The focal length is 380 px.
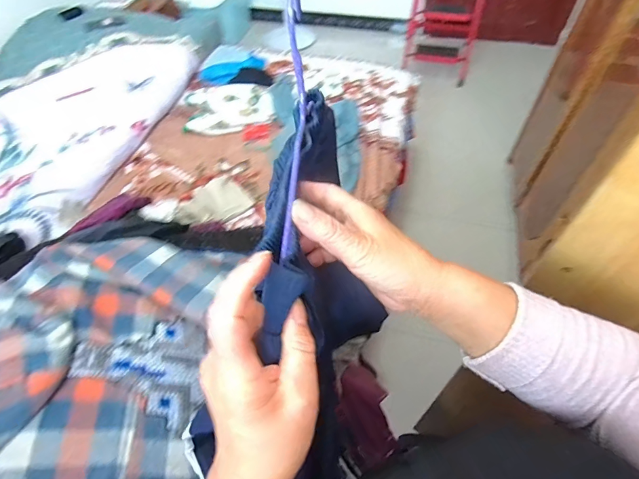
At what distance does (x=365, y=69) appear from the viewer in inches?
58.37

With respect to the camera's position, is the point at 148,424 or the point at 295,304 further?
the point at 148,424

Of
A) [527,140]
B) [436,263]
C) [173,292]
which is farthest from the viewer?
[527,140]

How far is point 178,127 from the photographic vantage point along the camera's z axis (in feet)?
4.256

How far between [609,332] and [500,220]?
205.3 cm

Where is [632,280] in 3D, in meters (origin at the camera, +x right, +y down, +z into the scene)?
(0.339, 0.044, 0.420)

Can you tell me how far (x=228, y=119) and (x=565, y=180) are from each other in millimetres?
1228

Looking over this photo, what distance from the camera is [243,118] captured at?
1.328 m

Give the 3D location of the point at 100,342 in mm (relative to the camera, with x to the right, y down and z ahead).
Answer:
(-293, 137, 497)

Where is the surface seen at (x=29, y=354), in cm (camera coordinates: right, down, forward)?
(-34.0, 13.4, 43.4)

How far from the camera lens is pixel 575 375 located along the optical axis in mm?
287

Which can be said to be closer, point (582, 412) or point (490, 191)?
point (582, 412)

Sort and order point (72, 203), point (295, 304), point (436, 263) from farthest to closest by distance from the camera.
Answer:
point (72, 203), point (436, 263), point (295, 304)

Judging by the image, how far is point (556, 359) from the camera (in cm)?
28.6

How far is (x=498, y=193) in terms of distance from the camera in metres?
2.224

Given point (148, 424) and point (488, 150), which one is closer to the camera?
point (148, 424)

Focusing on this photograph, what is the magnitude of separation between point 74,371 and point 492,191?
88.99 inches

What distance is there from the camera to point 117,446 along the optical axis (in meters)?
0.407

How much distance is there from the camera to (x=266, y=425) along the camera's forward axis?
0.204 m

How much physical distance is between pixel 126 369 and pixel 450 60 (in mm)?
2441

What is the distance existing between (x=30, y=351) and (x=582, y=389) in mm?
557

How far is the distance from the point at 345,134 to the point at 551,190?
81.3 centimetres

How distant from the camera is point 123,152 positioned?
1.203 m
